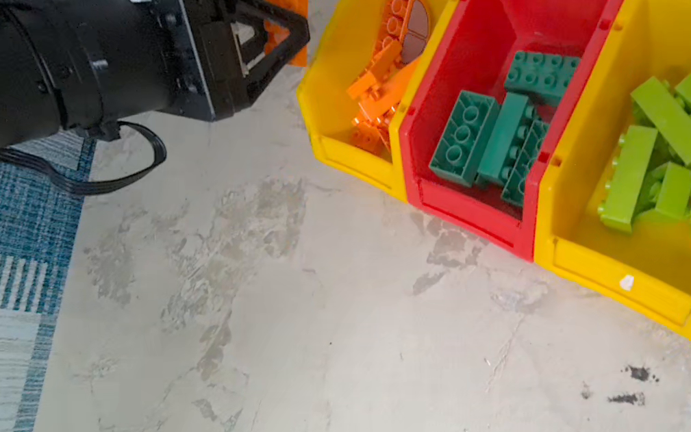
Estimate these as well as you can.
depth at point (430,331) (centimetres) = 37.6
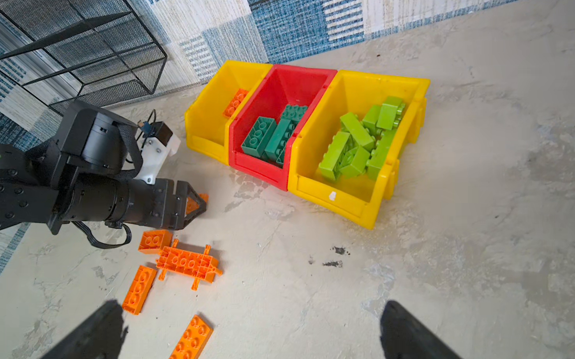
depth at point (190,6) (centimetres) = 52.8
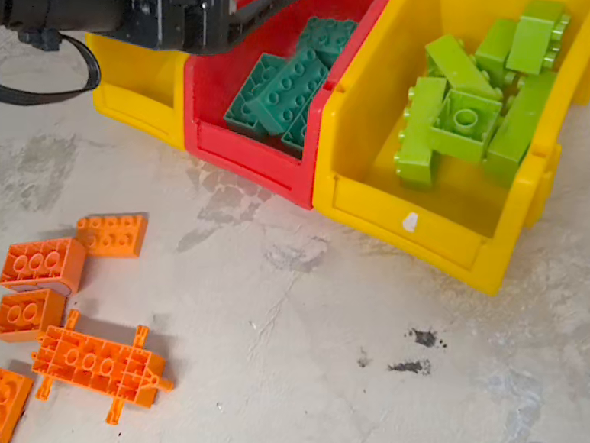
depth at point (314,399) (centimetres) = 32.0
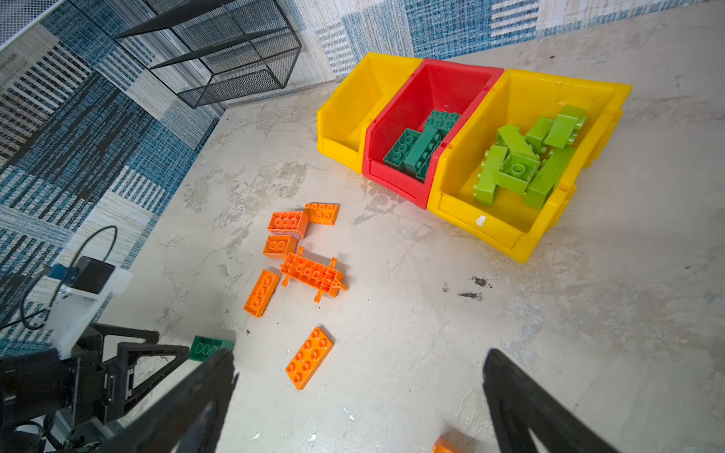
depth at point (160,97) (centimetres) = 69.6
